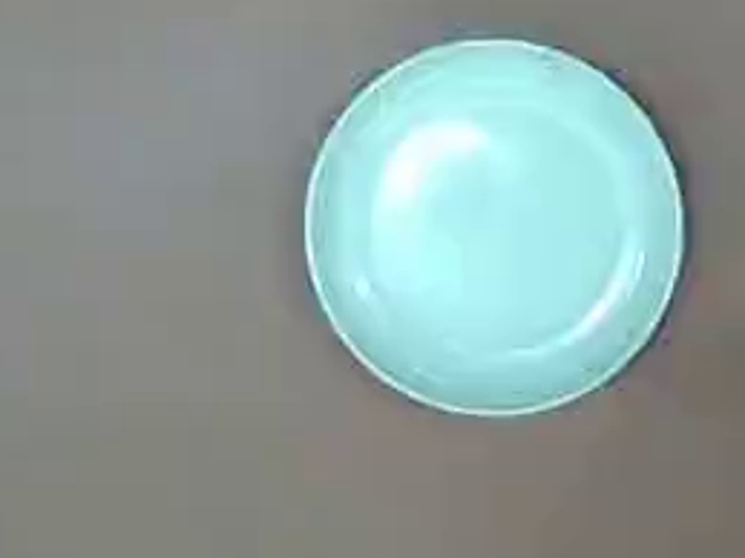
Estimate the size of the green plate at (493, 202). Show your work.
Actual size ≈ 20.1 cm
Opposite edges: (306, 228), (683, 228)
Size in pixels = 683 − 306 = 377 px
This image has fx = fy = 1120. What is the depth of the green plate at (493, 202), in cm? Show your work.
Depth = focal length × actual size ÷ size in pixels = 1120 × 20.1 ÷ 377 = 59.7 cm
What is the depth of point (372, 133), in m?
0.59
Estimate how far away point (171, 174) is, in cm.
61.4
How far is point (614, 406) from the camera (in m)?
0.63
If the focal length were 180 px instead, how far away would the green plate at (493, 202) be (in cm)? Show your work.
Depth = focal length × actual size ÷ size in pixels = 180 × 20.1 ÷ 377 = 9.6 cm
